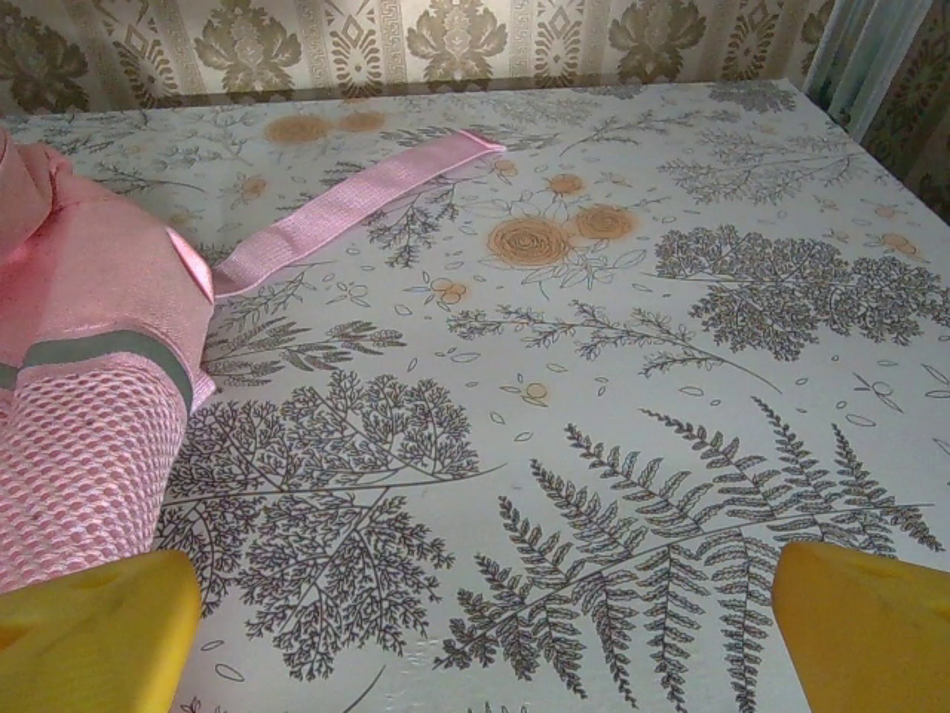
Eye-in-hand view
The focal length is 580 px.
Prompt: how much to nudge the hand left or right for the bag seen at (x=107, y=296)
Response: Around 11 cm to the left.

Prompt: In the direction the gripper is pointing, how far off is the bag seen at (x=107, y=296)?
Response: 10 cm forward.

